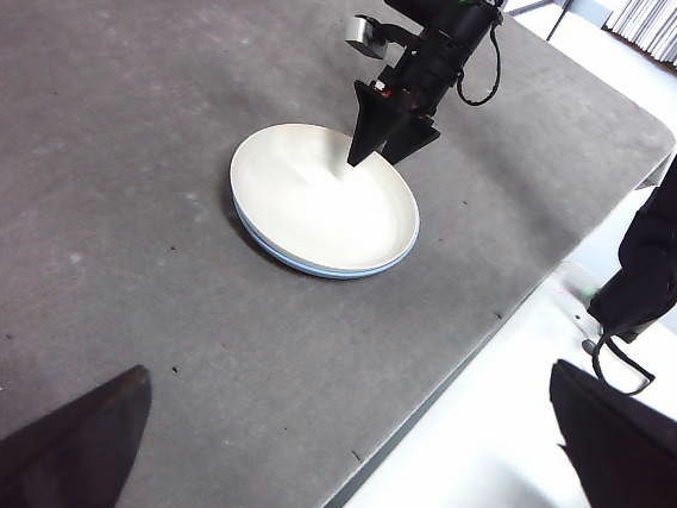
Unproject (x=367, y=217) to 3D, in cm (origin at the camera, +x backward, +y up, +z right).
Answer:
(-58.3, 4.0, 3.1)

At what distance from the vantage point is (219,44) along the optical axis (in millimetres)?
729

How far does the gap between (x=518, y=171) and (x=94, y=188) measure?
522 millimetres

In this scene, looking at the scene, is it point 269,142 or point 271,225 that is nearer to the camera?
point 271,225

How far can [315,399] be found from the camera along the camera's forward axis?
450 millimetres

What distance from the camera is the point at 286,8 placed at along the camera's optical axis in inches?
32.88

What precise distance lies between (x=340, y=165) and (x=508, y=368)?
283 millimetres

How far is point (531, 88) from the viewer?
885mm

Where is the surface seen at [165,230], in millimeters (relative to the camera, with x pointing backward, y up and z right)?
(-515, 23, -163)

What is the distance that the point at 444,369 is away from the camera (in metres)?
0.501

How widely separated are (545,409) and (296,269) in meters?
0.268

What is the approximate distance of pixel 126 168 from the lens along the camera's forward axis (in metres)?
0.551

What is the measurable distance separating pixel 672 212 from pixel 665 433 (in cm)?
49.4

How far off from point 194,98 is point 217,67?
0.075 metres

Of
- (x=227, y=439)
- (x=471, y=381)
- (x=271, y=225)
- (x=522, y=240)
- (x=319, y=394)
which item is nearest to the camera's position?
(x=227, y=439)

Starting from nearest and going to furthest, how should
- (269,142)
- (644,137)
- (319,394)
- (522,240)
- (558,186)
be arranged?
(319,394), (269,142), (522,240), (558,186), (644,137)

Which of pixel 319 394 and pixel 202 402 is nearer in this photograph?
pixel 202 402

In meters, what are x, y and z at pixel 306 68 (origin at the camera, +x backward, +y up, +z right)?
(-0.749, 0.258, -0.044)

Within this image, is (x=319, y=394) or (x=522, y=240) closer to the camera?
(x=319, y=394)

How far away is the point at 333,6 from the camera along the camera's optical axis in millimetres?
879

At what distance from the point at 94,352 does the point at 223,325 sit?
0.329 feet

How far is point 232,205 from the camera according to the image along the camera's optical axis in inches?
21.98

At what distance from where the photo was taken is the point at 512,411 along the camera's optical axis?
0.491 m
